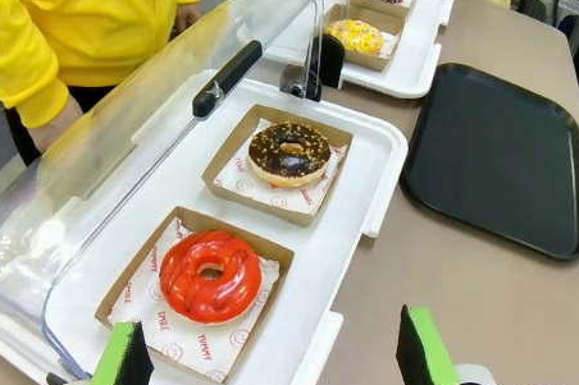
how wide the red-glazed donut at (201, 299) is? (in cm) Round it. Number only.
9

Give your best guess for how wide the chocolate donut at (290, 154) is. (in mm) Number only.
92

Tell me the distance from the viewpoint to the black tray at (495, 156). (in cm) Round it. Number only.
57

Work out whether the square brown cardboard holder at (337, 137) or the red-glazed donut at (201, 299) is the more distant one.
square brown cardboard holder

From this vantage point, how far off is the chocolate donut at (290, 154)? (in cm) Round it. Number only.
52

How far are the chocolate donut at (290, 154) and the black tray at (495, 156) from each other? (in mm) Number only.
296

